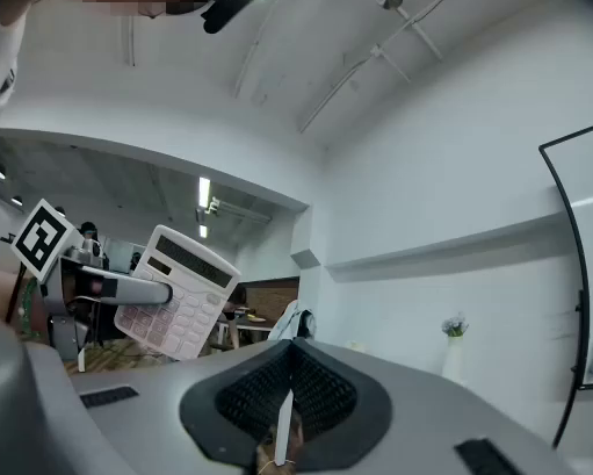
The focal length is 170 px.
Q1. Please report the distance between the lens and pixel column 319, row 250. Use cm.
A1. Approx. 170.8 centimetres.

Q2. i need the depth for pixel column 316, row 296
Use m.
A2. Approx. 1.598 metres.

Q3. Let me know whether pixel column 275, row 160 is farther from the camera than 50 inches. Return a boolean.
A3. True

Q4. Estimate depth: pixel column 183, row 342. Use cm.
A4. Approx. 18.5 centimetres.

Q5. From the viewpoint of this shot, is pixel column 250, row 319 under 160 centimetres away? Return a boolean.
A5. False

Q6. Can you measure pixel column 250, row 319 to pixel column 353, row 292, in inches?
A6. Approx. 64.0 inches.

